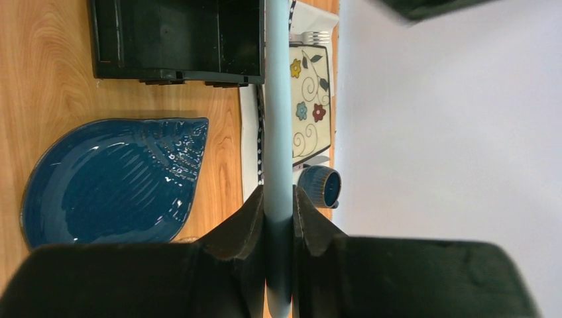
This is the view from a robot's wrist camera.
The surface at (447, 211) appears at a camera distance of 584 mm.
Between the surface at (469, 201) and the surface at (24, 176), the object deeper in the scene is the surface at (469, 201).
Looking through the camera, the surface at (452, 128) is about 560 mm away.
Of the pair the surface at (49, 19) and the surface at (211, 305), the one farther out is the surface at (49, 19).
The camera's distance to the surface at (222, 248) comes out to 73 mm.
